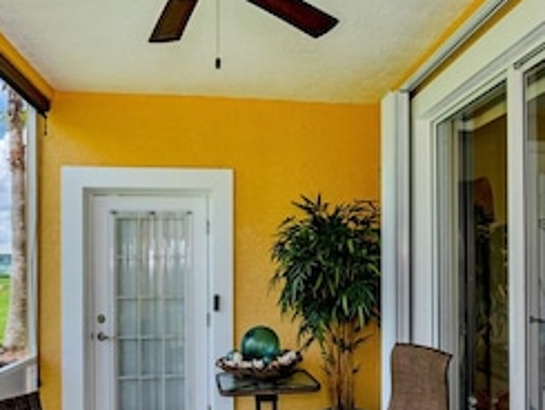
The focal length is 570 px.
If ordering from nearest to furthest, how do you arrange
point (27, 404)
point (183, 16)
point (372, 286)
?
point (183, 16) < point (27, 404) < point (372, 286)

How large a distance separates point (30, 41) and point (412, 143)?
2.61 metres

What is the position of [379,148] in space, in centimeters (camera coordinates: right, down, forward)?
(91, -44, 482)

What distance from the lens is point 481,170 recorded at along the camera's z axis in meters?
3.35

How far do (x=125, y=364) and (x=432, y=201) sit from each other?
2750mm

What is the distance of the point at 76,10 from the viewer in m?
3.18

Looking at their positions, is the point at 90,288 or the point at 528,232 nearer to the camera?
the point at 528,232

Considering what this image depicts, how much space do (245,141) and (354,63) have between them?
3.80 feet

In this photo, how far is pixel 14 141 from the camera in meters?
4.36

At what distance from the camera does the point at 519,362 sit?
8.26ft

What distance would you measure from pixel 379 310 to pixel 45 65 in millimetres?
2906

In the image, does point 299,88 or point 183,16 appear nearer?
point 183,16

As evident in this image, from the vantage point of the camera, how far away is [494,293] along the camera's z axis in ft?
10.1

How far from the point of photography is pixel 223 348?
14.6 ft

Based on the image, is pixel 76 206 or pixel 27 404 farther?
pixel 76 206

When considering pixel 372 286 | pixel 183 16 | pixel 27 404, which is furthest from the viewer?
pixel 372 286

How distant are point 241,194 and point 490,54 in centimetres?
231

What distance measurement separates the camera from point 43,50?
12.3 feet

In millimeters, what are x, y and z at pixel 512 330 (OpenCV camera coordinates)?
(1137, 604, 2571)

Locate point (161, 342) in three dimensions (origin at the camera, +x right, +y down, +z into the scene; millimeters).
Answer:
(-912, 1164, 4634)

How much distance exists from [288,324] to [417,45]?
2.29 metres

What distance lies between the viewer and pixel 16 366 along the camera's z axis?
12.9ft

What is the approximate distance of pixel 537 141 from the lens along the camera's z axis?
268 cm
